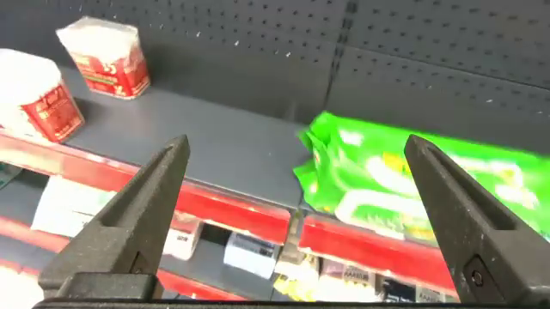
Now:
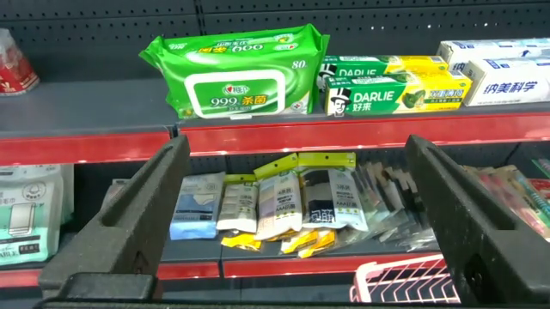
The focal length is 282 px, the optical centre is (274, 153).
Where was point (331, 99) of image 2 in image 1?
hidden
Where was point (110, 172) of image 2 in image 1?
hidden
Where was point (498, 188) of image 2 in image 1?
out of view
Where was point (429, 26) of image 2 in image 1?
out of view
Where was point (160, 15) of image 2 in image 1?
[295, 35]
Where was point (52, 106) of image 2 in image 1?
[160, 128]
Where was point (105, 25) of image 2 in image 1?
[229, 29]
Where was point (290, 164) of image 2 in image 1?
hidden
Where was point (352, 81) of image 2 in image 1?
out of view
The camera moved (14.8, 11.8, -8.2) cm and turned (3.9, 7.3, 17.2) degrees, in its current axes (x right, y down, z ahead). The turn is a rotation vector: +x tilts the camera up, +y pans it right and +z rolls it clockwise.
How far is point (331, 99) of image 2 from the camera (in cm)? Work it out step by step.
In image 1: hidden, so can't triangulate
Estimated depth ≈ 37.9 cm
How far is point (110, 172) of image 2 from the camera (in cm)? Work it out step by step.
In image 1: hidden, so can't triangulate
Estimated depth ≈ 85.6 cm
